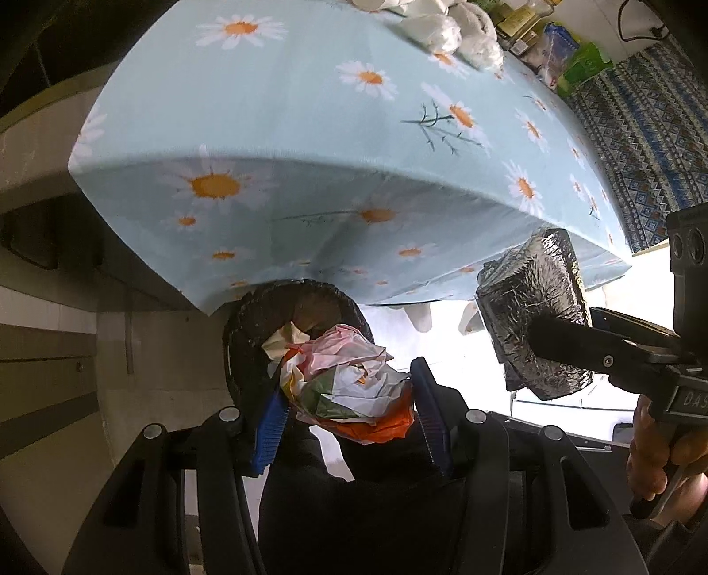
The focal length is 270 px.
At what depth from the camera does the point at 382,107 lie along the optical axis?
13.0 centimetres

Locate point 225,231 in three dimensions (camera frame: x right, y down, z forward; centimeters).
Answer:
(-9.5, -4.7, 18.0)

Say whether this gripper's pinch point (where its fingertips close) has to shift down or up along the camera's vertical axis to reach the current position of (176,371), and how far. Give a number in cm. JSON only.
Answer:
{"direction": "down", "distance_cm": 21.8}

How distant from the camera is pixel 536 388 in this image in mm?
110

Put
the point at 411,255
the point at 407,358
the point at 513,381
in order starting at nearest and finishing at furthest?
the point at 513,381 → the point at 411,255 → the point at 407,358

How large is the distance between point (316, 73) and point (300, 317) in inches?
17.19

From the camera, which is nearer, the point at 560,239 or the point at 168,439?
the point at 168,439

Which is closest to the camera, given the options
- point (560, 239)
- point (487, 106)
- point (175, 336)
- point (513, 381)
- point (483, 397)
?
point (560, 239)

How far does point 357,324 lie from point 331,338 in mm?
373

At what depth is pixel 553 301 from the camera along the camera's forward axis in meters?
0.100

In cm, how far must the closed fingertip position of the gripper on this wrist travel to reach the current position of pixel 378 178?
9.6

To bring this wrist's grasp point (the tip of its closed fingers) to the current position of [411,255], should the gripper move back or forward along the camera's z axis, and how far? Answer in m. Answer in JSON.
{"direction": "forward", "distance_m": 0.147}

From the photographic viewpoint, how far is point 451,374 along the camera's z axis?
1.191 m

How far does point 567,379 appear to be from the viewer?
0.321 feet

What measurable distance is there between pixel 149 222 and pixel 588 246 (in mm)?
452

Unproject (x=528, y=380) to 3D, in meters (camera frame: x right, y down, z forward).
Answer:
(0.087, 0.043, 0.113)

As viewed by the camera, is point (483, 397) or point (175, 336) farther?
point (483, 397)

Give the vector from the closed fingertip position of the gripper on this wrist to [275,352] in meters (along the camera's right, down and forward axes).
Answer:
(-0.151, 0.073, 0.366)

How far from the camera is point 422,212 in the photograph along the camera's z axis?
0.176m

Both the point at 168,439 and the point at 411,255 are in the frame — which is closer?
the point at 168,439

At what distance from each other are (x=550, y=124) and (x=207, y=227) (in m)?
0.458

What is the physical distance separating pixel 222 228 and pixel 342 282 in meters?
0.256

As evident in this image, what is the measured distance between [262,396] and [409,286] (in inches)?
15.06

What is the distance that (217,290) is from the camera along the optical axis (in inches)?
14.54

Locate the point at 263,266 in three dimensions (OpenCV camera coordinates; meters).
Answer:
(-0.106, -0.034, 0.301)

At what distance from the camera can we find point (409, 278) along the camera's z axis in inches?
15.20

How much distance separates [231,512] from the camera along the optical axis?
4.0 centimetres
